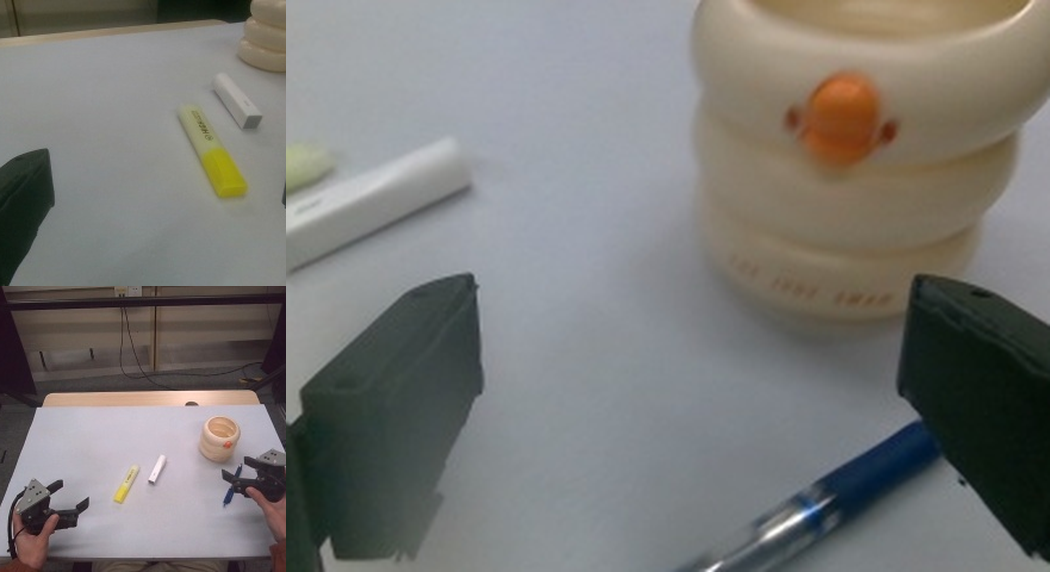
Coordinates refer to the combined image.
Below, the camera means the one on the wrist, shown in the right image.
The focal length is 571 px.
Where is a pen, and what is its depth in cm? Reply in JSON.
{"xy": [815, 505], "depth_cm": 14.7}
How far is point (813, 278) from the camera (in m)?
0.181
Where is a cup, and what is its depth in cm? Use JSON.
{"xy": [870, 152], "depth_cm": 14.1}
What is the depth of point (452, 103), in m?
0.324
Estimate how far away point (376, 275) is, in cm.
23.3
